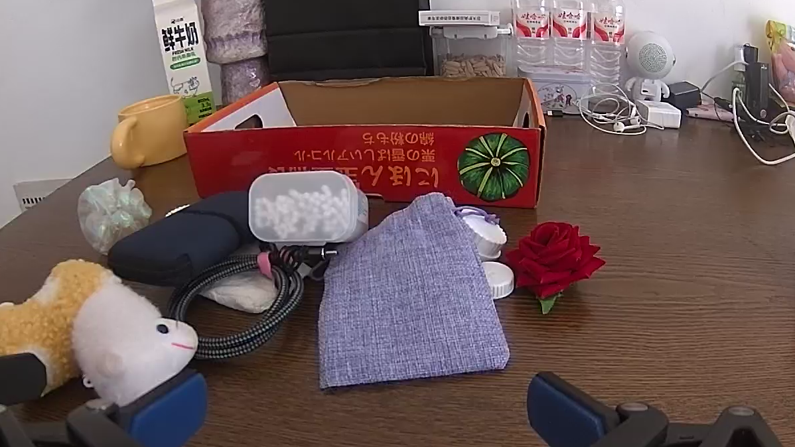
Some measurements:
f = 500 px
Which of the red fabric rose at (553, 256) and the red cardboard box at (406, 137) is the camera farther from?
Farther: the red cardboard box
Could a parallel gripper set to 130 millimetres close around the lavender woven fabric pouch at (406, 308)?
yes
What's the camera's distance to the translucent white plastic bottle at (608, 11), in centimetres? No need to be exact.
About 64 centimetres.
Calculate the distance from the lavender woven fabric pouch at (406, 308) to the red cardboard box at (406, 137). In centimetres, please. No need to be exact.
Straight line: 18 centimetres.
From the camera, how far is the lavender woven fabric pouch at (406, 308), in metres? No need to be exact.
0.27 metres or so.
